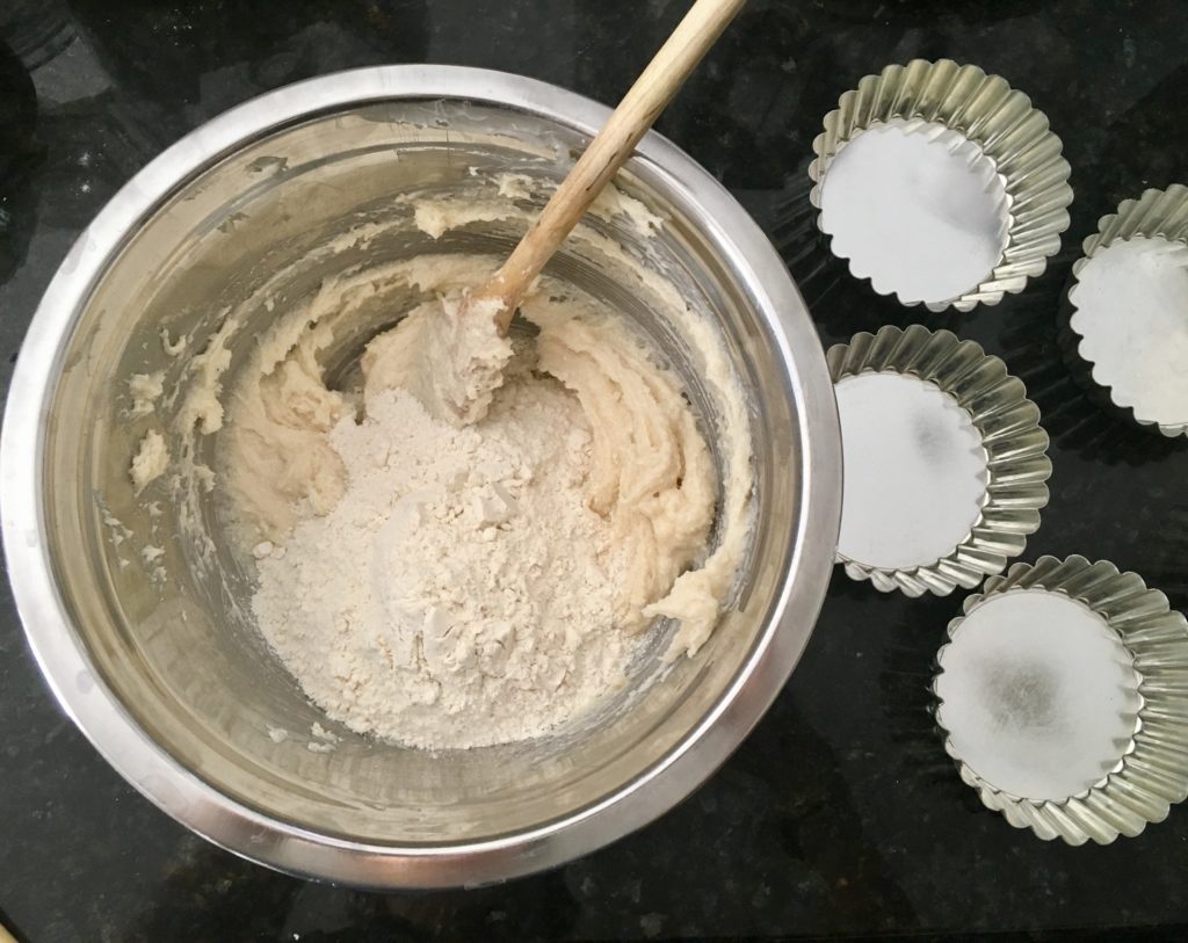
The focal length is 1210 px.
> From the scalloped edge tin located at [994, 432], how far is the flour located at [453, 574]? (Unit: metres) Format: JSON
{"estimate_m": 0.210}
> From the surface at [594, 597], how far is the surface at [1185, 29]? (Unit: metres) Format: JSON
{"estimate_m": 0.320}
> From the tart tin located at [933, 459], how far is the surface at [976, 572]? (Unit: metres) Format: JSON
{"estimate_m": 0.044}
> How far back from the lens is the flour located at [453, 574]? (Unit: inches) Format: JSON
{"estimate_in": 15.1}
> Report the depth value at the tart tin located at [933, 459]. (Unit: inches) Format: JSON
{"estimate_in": 17.6}
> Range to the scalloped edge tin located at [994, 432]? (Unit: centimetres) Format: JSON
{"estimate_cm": 45.0}
